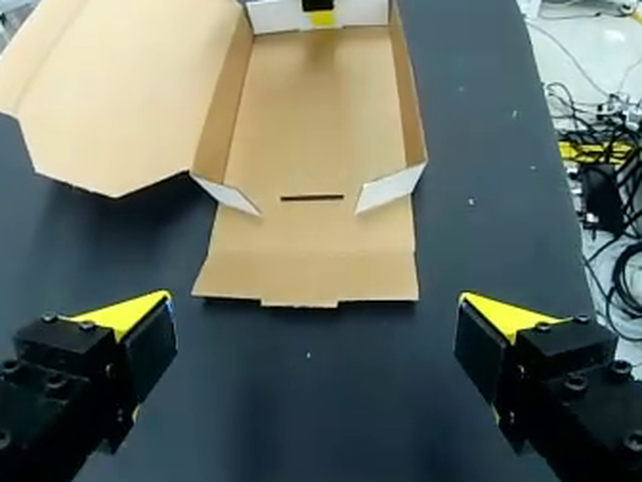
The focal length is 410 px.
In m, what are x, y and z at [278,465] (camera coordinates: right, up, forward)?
(-0.024, -0.135, 0.212)

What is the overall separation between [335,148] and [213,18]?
0.520 feet

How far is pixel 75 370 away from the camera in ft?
0.228

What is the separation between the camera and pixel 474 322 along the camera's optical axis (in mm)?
103

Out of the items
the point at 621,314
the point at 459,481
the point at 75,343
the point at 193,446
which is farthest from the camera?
the point at 621,314

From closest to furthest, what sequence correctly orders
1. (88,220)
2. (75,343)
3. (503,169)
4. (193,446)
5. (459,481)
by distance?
(75,343)
(459,481)
(193,446)
(503,169)
(88,220)

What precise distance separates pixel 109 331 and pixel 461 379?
198 millimetres

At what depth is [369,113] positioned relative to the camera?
29.8cm

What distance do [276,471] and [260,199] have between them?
18.1 cm

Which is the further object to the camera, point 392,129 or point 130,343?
point 392,129

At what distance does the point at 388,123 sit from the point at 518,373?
0.243 meters

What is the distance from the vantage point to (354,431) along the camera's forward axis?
8.52 inches

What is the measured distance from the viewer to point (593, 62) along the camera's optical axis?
3.994ft

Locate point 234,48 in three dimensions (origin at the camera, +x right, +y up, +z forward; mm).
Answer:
(-75, 161, 309)

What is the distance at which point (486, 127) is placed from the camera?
282 millimetres

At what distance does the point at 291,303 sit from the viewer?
24.2 centimetres

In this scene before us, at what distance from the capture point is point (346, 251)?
0.839 feet

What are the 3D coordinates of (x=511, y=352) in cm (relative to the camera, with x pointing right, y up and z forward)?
(4.3, -2.8, 8.4)

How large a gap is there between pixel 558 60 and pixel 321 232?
4.865ft

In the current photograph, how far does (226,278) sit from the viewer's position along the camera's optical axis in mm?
257

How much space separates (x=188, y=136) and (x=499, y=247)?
0.223 metres

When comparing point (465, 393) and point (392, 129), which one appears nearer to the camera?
point (465, 393)

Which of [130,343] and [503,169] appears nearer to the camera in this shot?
[130,343]
